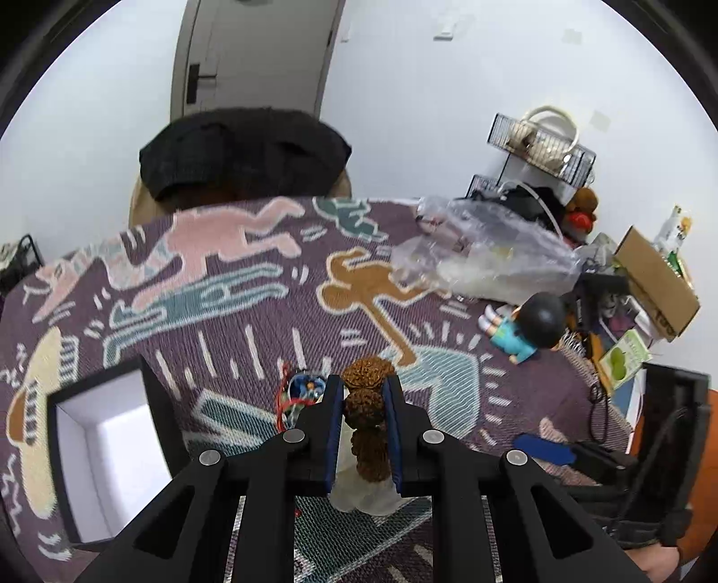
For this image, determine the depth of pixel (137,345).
approx. 204 mm
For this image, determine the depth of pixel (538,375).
approx. 279 mm
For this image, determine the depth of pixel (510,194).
approx. 552 mm
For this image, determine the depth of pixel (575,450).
approx. 155 mm
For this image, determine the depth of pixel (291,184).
approx. 509 mm
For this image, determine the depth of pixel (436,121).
approx. 808 mm
